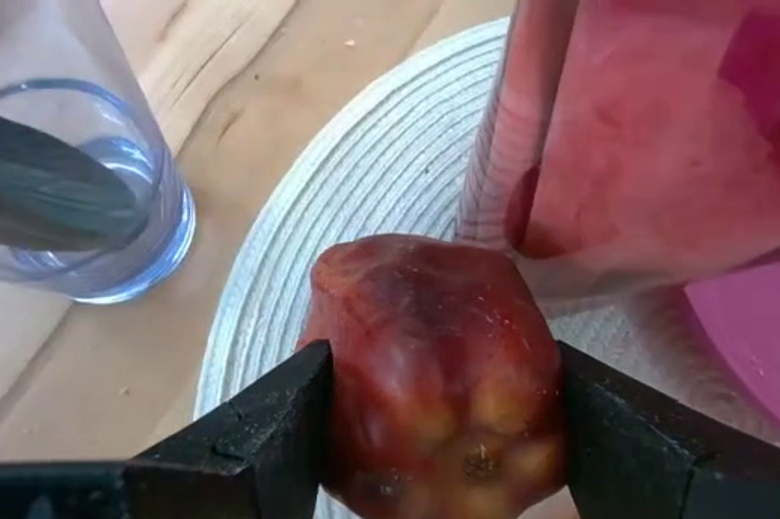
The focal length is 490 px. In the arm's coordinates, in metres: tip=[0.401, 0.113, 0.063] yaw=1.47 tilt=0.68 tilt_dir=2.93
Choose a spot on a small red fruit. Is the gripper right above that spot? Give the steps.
Small red fruit: at (444, 460)
Going straight down, the gripper lands at: (438, 361)
Gap right in the image ~ -0.004 m
Gap up in the image ~ -0.020 m
Image right, in the arm's axes = (cos(yaw), sin(yaw)) = (cos(1.47), sin(1.47)) = (0.101, 0.995)
Image up, in the arm's axes = (-sin(yaw), cos(yaw)) = (-0.995, 0.101)
Move = gap right * image right + gap up * image up = -0.004 * (0.101, 0.995) + (-0.020) * (-0.995, 0.101) = (0.019, -0.006) m
Target = tip + move = (0.401, 0.113) + (0.019, -0.006) = (0.420, 0.107) m
Distance to move = sqrt(0.019**2 + (-0.006)**2) = 0.01992 m
Lined up (within 0.02 m)? 0.01992 < 0.02, so yes
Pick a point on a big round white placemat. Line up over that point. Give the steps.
Big round white placemat: at (374, 178)
Going straight down, the gripper lands at: (438, 361)
Gap right in the image ~ -0.012 m
Gap up in the image ~ 0.081 m
Image right, in the arm's axes = (cos(yaw), sin(yaw)) = (cos(1.47), sin(1.47)) = (0.101, 0.995)
Image up, in the arm's axes = (-sin(yaw), cos(yaw)) = (-0.995, 0.101)
Move = gap right * image right + gap up * image up = -0.012 * (0.101, 0.995) + 0.081 * (-0.995, 0.101) = (-0.082, -0.004) m
Target = tip + move = (0.401, 0.113) + (-0.082, -0.004) = (0.319, 0.109) m
Distance to move = sqrt((-0.082)**2 + (-0.004)**2) = 0.082 m
Lined up before moving (within 0.02 m)? 0.082 >= 0.02, so no
